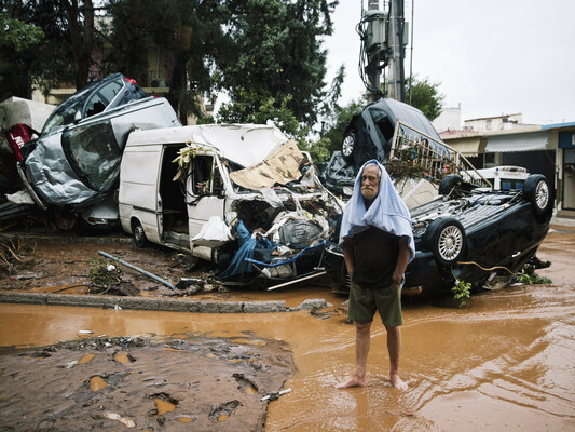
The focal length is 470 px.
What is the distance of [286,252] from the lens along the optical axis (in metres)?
6.84

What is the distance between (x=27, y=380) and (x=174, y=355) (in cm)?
112

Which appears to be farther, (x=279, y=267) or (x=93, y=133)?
(x=93, y=133)

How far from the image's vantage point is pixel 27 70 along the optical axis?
15.1 metres

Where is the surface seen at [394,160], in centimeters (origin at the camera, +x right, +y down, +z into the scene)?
(216, -113, 950)

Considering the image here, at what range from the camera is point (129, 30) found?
50.4ft

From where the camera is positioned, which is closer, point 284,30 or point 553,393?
point 553,393

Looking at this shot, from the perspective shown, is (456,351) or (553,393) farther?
(456,351)

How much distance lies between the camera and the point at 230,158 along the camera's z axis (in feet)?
26.5

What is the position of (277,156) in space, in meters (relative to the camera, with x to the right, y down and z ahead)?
(-0.18, -1.09, 8.52)

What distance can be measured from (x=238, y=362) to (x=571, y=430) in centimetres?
244

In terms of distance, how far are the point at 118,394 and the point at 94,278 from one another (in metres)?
4.16

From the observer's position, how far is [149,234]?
9595mm

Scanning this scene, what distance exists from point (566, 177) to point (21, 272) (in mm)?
19732

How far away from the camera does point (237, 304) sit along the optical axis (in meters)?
6.18

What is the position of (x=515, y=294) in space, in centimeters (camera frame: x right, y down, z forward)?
(321, 110, 660)

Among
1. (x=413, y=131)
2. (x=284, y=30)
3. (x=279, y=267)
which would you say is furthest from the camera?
(x=284, y=30)

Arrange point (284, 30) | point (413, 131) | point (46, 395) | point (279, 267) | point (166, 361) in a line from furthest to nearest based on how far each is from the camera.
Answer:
point (284, 30)
point (413, 131)
point (279, 267)
point (166, 361)
point (46, 395)

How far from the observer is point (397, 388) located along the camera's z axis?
143 inches

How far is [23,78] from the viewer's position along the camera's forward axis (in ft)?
48.2

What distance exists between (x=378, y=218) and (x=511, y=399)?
5.35ft

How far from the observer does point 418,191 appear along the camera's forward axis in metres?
9.27

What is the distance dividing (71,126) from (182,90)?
22.4 ft
